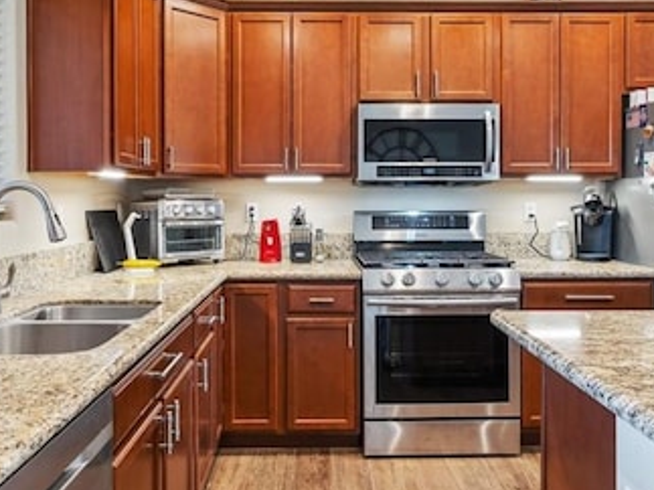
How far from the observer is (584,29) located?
11.5 ft

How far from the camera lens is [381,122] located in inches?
138

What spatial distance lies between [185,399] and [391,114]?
1951 mm

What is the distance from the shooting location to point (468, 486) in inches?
118

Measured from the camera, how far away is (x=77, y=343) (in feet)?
6.76

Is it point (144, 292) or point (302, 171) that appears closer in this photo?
point (144, 292)

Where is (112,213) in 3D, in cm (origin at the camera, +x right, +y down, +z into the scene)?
(-114, -17, 337)

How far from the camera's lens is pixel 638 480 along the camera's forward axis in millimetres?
1234

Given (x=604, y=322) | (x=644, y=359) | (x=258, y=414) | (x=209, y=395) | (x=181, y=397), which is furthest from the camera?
(x=258, y=414)

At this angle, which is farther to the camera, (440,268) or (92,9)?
(440,268)

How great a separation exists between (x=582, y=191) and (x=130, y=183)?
2.75m

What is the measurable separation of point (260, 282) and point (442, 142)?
1278mm

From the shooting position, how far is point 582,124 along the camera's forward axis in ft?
11.7

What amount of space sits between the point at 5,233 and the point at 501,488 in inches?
92.7

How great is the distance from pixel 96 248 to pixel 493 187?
2.33 metres

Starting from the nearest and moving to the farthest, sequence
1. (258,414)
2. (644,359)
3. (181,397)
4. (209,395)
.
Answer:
(644,359), (181,397), (209,395), (258,414)

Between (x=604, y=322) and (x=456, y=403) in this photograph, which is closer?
(x=604, y=322)

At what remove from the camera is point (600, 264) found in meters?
3.56

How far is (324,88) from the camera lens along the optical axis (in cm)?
355

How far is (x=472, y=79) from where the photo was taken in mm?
3541

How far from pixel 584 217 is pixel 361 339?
151 cm

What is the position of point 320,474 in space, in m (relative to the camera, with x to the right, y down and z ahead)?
(-0.03, 1.08, 3.12)

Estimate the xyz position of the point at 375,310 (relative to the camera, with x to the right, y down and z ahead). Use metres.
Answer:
(0.25, 0.32, 3.26)
